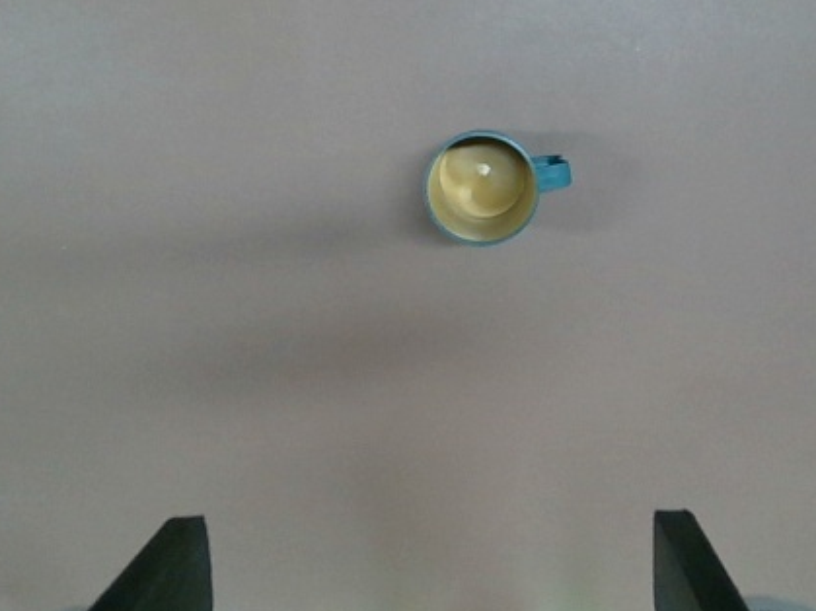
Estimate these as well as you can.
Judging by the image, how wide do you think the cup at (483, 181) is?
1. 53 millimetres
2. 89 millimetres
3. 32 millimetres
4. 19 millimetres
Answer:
2
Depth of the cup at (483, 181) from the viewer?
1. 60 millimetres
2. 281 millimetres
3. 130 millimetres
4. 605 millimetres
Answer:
4
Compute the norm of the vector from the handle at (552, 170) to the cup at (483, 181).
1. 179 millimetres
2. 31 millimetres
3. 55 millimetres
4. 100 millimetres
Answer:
3
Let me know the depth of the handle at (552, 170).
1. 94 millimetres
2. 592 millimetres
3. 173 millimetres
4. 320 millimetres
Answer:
2
